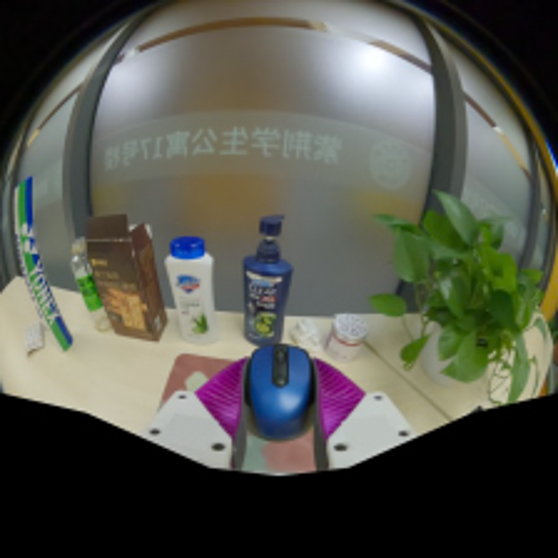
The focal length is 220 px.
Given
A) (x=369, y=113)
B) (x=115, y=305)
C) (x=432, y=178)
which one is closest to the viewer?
(x=115, y=305)

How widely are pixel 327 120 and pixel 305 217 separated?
233mm

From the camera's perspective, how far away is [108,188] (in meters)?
0.398

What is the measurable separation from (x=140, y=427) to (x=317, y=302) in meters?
0.525

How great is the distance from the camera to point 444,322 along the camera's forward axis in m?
0.267

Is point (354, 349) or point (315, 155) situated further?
point (315, 155)

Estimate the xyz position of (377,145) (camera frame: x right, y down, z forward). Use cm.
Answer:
(22.2, -30.0, 38.9)

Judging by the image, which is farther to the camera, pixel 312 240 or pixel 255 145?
pixel 312 240

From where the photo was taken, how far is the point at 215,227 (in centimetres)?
48.3

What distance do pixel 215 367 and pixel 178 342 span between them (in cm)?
10.2

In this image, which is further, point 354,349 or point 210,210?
point 210,210

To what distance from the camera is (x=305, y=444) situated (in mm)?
242

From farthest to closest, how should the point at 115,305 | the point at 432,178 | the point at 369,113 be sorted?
the point at 432,178, the point at 369,113, the point at 115,305

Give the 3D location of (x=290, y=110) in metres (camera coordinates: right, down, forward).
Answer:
(0.022, -0.349, 0.353)

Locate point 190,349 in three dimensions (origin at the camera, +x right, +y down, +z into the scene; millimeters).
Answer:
(-170, 137, 378)

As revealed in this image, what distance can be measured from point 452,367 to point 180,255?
1.286 ft

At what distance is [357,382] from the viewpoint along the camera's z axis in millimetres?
347

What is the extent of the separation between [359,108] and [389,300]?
41.3cm

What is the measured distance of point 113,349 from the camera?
330mm

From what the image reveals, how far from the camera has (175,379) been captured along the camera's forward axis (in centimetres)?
31.2

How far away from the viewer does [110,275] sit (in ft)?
0.951

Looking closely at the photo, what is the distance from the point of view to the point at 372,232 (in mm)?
500

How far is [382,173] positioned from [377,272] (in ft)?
0.880
